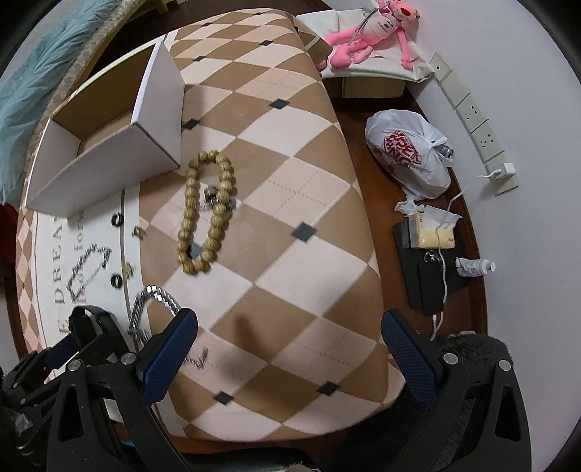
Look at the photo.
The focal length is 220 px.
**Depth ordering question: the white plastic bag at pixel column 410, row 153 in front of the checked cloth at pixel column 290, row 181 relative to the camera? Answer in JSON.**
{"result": false}

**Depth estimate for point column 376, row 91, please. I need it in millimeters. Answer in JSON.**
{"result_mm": 538}

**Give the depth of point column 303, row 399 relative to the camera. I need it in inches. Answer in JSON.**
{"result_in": 5.6}

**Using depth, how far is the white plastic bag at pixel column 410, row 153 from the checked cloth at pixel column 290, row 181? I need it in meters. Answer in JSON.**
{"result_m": 0.436}

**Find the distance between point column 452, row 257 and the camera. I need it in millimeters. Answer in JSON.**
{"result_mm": 550}

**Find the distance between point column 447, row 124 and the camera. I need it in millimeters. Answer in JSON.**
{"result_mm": 471}

